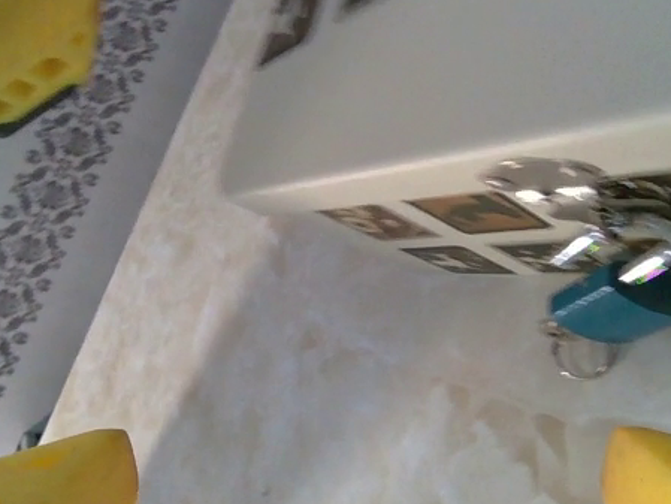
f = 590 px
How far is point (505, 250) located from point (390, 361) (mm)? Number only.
79
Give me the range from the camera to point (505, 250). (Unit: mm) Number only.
161
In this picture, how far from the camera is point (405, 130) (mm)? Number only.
116
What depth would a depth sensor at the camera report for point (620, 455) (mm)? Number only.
87
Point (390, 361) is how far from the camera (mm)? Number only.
223
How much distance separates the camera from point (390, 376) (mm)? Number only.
221
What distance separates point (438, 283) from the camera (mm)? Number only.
217
